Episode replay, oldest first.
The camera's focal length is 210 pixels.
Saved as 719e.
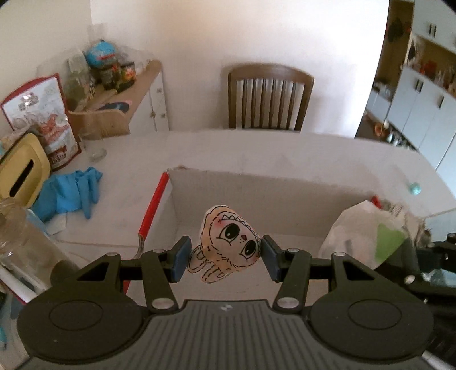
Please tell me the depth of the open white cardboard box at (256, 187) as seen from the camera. 24.2 centimeters
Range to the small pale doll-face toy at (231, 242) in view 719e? 12.5 centimeters
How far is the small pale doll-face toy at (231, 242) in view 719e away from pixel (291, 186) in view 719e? 13.5 centimeters
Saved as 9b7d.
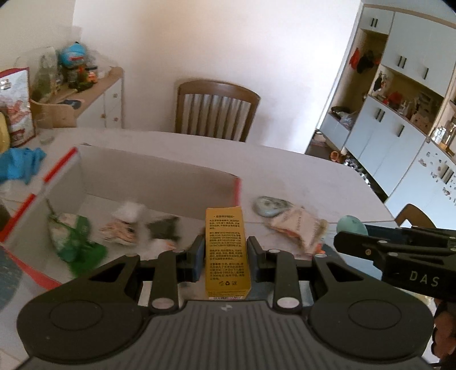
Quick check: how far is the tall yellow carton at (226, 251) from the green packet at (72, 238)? 22.6 centimeters
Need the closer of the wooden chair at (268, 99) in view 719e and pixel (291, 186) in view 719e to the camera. Pixel (291, 186) in view 719e
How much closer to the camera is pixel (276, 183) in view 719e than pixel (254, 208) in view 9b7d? 16.4 centimeters
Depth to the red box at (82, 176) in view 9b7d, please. 29.7 centimeters
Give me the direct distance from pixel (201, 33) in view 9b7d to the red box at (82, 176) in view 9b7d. 88.3 centimeters
